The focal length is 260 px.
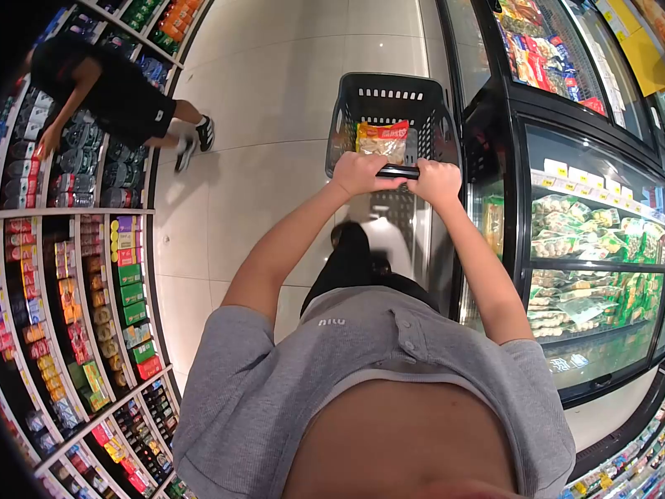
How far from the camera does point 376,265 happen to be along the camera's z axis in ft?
3.96

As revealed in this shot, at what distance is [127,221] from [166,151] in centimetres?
50.0

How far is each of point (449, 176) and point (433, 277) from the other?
887mm

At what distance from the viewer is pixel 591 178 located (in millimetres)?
414

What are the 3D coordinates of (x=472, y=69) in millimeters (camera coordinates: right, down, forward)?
(487, -679, 659)

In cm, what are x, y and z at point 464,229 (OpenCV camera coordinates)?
(22.0, -3.6, 38.6)

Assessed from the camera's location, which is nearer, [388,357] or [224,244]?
[388,357]

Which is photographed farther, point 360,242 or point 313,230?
point 360,242

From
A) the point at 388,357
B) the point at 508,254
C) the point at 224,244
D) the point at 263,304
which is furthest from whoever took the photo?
the point at 224,244

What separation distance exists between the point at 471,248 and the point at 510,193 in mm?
216

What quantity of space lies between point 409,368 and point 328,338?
77mm

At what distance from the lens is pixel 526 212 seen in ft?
1.39

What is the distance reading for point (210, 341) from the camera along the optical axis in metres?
0.22

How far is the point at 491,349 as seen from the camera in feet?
0.69

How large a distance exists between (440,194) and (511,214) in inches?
7.95

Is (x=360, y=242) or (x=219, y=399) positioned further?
(x=360, y=242)

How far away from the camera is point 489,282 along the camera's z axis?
0.32 metres

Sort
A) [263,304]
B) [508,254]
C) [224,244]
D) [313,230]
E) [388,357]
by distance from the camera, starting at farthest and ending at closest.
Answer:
[224,244] > [508,254] > [313,230] > [263,304] > [388,357]

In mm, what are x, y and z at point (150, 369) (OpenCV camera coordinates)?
(-1245, 764, 1234)

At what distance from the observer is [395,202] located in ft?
4.02

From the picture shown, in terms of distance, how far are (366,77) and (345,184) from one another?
62.1cm

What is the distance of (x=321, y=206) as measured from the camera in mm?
422

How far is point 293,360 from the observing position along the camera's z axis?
0.20m
